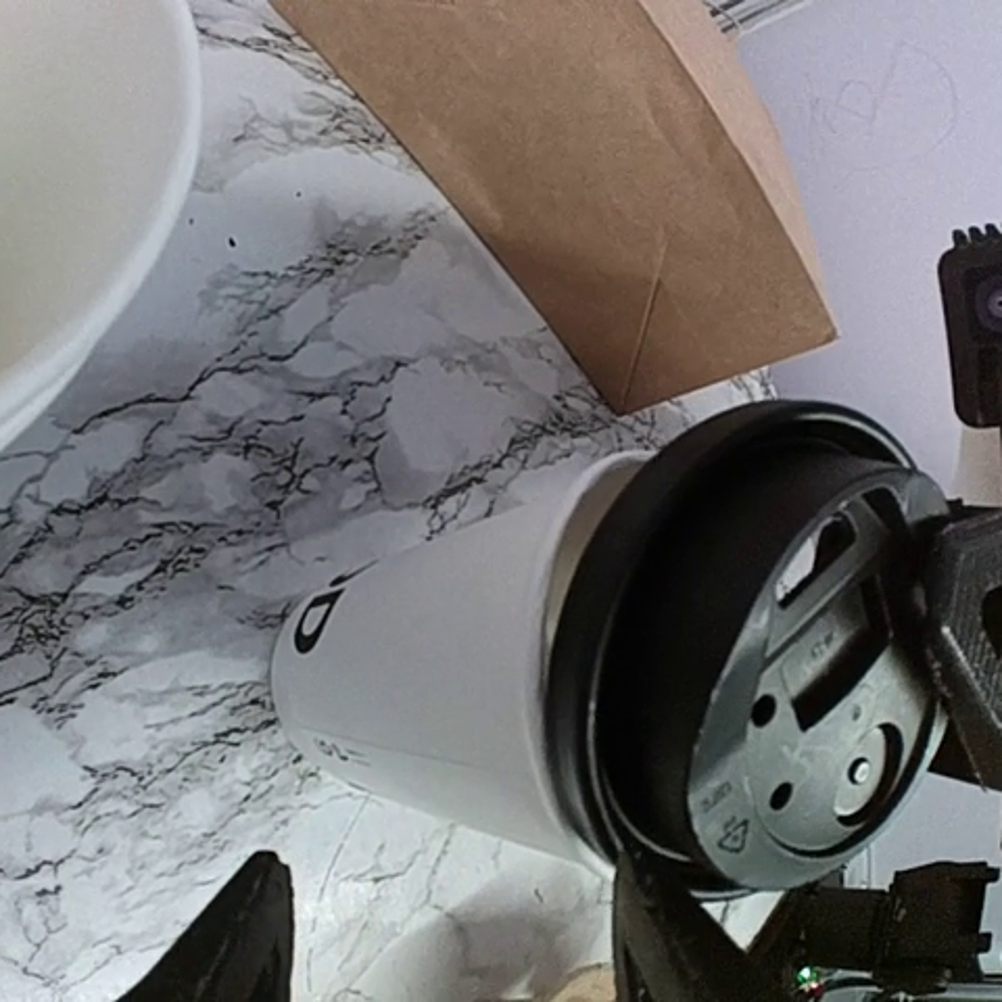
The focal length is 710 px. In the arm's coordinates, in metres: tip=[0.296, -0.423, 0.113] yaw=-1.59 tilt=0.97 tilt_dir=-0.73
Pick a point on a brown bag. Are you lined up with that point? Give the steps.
Brown bag: pixel (595, 134)
Where the gripper would land if lowered vertically: (179, 793)
Offset right in the image ~ 0.110 m
Offset up in the image ~ 0.230 m
Image right, in the arm's axes = (cos(yaw), sin(yaw)) = (cos(-1.59), sin(-1.59)) = (-0.019, -1.000)
Image up, in the arm's axes = (-sin(yaw), cos(yaw)) = (1.000, -0.019)
Move = offset right * image right + offset up * image up = 0.110 * (-0.019, -1.000) + 0.230 * (1.000, -0.019) = (0.228, -0.114) m
New position = tip + move = (0.296, -0.423) + (0.228, -0.114) = (0.524, -0.537) m
Length of the move = sqrt(0.228**2 + (-0.114)**2) = 0.255 m
Lined up (within 0.02 m)? 0.255 >= 0.02, so no
